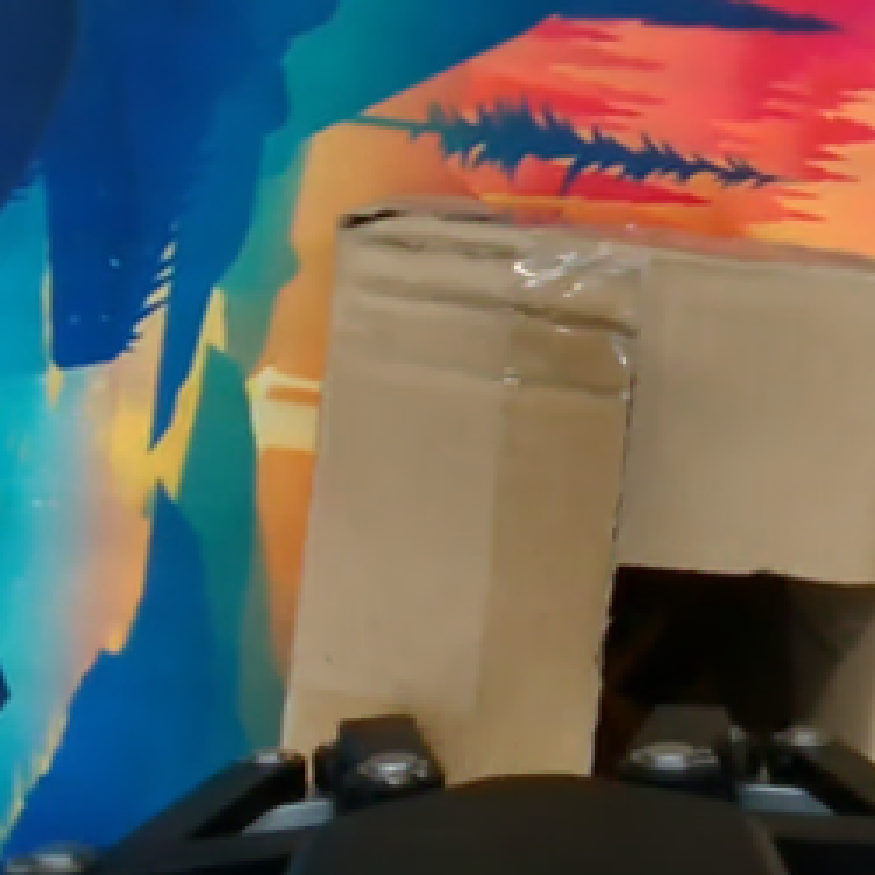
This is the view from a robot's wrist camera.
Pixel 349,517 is 15.7 centimetres above the table.
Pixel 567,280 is 17.0 centimetres above the table.
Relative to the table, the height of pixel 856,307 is 14.3 centimetres.
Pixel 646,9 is 0.0 centimetres above the table.
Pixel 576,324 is 17.2 centimetres above the table.
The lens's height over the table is 41.6 centimetres.
